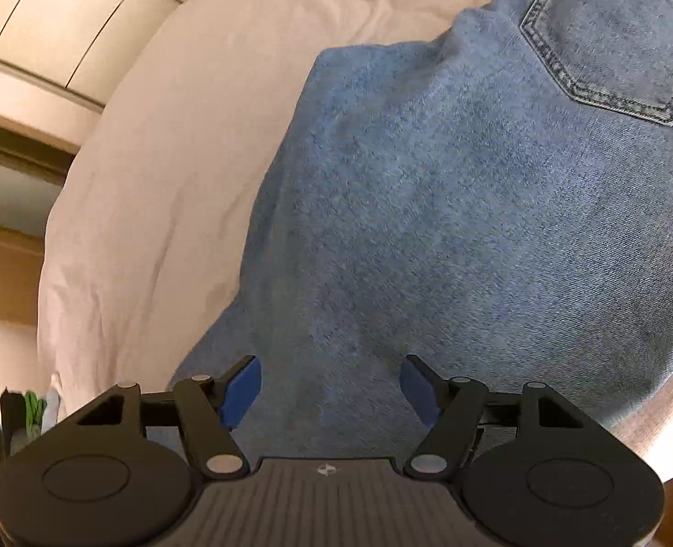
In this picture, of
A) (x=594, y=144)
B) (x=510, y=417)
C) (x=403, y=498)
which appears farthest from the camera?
(x=594, y=144)

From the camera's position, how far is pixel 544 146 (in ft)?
0.460

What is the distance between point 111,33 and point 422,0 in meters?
2.136

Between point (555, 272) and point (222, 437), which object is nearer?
point (222, 437)

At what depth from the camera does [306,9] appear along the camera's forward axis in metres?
0.319

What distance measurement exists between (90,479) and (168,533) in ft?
0.068

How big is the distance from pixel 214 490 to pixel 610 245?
0.557 feet

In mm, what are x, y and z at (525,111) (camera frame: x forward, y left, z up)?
(147, -99, 86)

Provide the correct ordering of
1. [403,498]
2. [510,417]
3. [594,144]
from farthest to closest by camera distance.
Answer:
[594,144], [510,417], [403,498]

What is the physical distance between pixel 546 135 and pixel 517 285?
3.15 inches

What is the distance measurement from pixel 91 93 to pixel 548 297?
2.407 meters

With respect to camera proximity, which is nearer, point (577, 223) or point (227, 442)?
point (227, 442)

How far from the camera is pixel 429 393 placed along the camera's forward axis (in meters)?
0.101

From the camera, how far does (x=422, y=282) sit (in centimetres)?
16.1

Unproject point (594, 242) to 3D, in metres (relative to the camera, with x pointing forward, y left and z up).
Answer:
(0.124, -0.117, 0.016)

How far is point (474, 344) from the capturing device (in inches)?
5.75

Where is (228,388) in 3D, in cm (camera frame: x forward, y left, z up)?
(10.3, 3.5, -3.7)

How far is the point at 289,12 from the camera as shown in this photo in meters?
0.338

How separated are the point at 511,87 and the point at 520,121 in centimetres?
2.5

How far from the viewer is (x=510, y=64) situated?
0.155m

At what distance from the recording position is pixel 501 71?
0.510 feet

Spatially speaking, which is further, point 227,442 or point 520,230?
point 520,230

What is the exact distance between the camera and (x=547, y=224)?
0.448 ft
